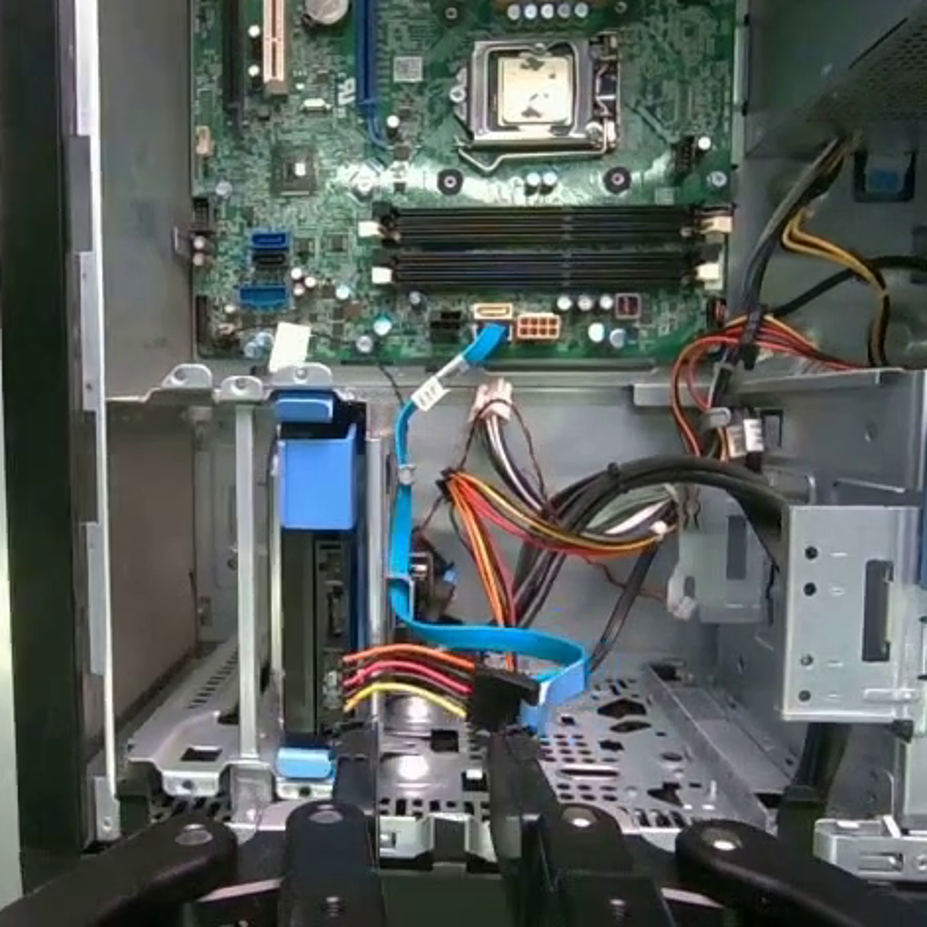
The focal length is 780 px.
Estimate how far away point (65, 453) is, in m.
0.217
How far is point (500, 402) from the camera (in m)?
0.349
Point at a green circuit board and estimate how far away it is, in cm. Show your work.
Position in the image: (298, 160)
Opposite edges: (193, 174), (731, 174)
Size in the image = 731 - 193 = 538 px
Actual size ≈ 24.5 cm
Depth = focal length · actual size / size in the image = 780 · 24.5 / 538 = 35.5 cm
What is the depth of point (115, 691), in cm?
26.9
